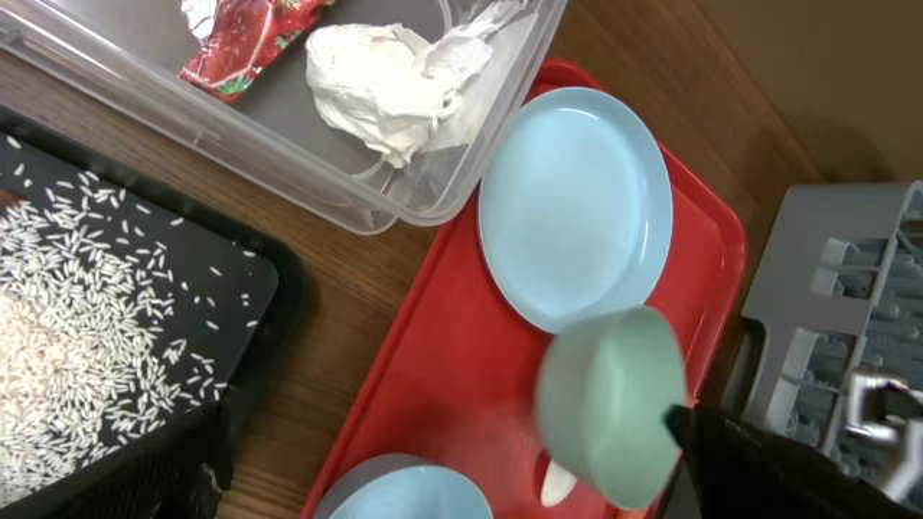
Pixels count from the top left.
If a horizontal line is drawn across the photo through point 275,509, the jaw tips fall above it.
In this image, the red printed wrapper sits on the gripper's left.
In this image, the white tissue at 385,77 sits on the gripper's left.
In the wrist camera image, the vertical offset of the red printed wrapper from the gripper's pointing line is 3.0 inches up.
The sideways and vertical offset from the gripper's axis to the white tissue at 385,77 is 1.5 inches left and 2.0 inches up.
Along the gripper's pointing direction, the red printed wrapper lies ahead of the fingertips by 8.1 inches.
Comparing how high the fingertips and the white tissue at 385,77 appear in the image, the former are lower.
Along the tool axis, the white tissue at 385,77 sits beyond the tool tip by 7.4 inches.
